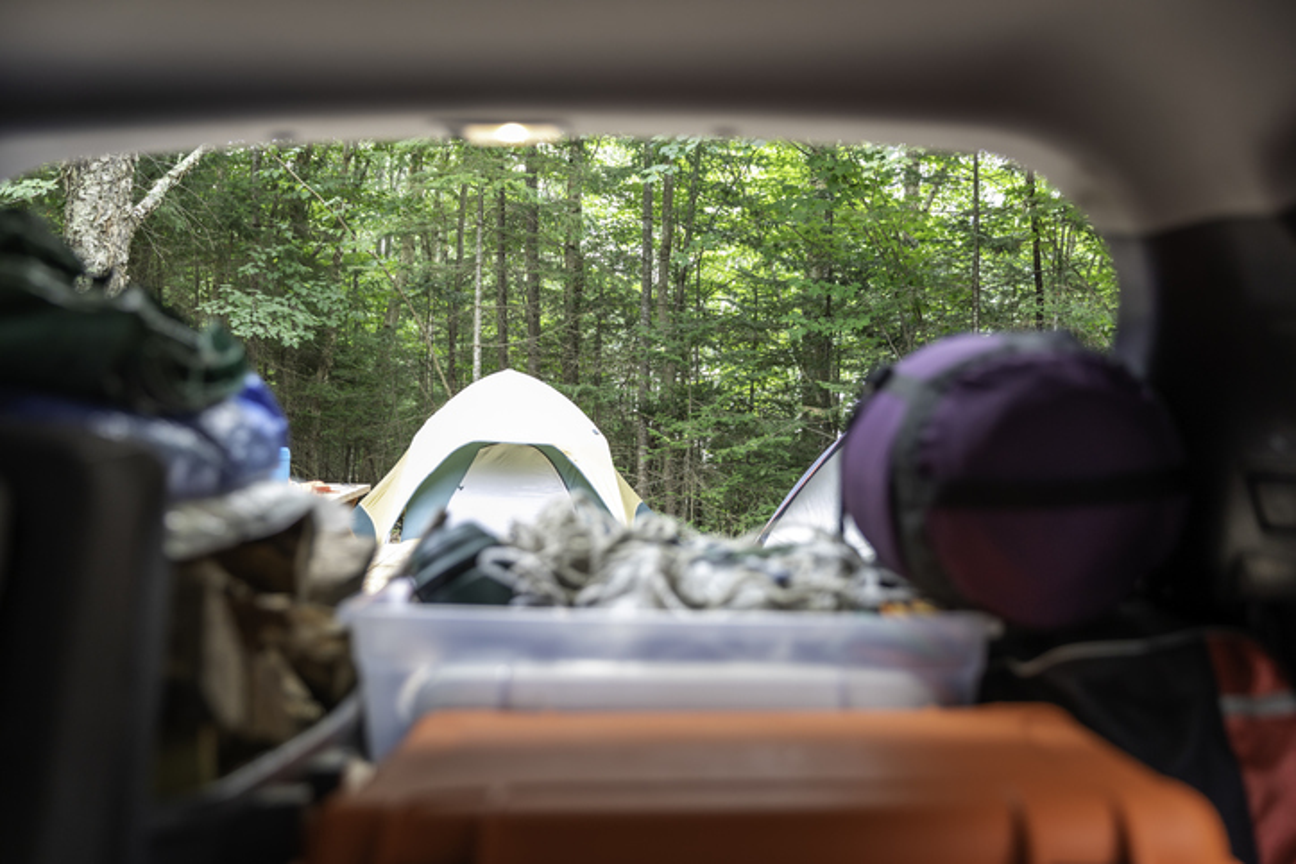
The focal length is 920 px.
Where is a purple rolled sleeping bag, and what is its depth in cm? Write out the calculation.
Location: (1014, 476)
Edge pixels: (845, 440), (1182, 516)
Size in pixels = √((1182 − 845)² + (516 − 440)²) = 345 px
Physical size ≈ 24.6 cm
Depth = focal length × physical size ÷ size in pixels = 920 × 24.6 ÷ 345 = 65.6 cm
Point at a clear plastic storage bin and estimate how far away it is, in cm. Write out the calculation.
Location: (648, 659)
Edge pixels: (358, 659), (981, 659)
Size in pixels = 981 − 358 = 623 px
Physical size ≈ 43.0 cm
Depth = focal length × physical size ÷ size in pixels = 920 × 43.0 ÷ 623 = 63.5 cm
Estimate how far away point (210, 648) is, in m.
0.58
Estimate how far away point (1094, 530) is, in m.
0.65
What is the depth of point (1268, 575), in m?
0.68
